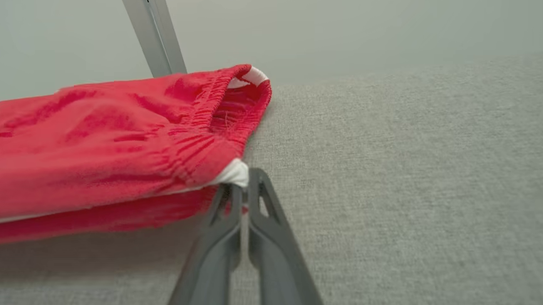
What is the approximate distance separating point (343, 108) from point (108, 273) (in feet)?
0.627

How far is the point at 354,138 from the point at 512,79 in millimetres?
141

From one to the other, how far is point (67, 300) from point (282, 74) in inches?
20.47

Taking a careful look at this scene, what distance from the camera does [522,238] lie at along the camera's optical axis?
142 mm

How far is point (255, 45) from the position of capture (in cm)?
55.8

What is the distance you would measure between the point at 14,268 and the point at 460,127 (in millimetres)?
273

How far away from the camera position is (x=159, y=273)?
5.53 inches

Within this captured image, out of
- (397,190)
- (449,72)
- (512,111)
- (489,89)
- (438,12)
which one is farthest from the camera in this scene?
(438,12)

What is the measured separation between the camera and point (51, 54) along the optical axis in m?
0.561

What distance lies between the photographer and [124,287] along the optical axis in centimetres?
13.6

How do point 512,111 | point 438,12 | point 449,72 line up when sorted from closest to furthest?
point 512,111
point 449,72
point 438,12

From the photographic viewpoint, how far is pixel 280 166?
0.628 feet

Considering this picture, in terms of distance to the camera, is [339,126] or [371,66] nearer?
[339,126]

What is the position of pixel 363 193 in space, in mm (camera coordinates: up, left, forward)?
(-21, -48, 169)

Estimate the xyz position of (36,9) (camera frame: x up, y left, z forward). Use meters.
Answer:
(0.261, 0.425, 0.508)

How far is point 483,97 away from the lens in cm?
23.3

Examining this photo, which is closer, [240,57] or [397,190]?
[397,190]

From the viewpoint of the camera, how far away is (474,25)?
54.1 centimetres

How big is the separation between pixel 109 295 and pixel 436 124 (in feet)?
0.695

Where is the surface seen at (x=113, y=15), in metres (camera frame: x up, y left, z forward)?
(0.244, 0.281, 0.520)

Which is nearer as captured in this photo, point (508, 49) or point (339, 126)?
point (339, 126)

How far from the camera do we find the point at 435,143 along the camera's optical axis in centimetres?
19.5

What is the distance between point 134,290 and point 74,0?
57.0cm
